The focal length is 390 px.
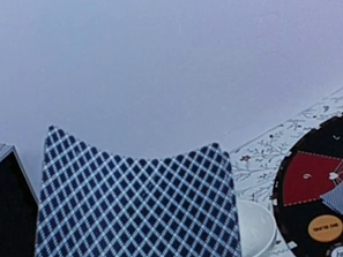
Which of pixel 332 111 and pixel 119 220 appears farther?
pixel 332 111

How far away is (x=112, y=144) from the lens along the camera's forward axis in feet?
2.062

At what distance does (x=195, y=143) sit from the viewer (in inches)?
27.51

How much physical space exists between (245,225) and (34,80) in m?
0.357

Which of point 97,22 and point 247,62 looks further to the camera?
point 247,62

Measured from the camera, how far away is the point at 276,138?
2.399ft

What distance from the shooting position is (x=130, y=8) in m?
0.567

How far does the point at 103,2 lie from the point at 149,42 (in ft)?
0.316

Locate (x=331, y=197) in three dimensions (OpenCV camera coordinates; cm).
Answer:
(23.5, 10.4, 54.5)

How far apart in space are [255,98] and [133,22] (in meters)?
0.282

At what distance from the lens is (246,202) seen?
51.5cm

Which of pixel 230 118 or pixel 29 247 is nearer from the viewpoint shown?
pixel 29 247

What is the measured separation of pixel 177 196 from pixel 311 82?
0.736m

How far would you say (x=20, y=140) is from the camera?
55.9 centimetres

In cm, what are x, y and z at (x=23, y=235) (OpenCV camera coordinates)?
(-18.2, 13.7, 45.6)

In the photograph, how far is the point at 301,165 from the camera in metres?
0.639

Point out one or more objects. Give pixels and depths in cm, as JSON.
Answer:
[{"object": "single playing card", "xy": [137, 229], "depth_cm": 10.1}, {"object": "white bowl", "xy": [256, 229], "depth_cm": 48.8}]

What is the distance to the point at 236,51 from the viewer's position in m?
0.674
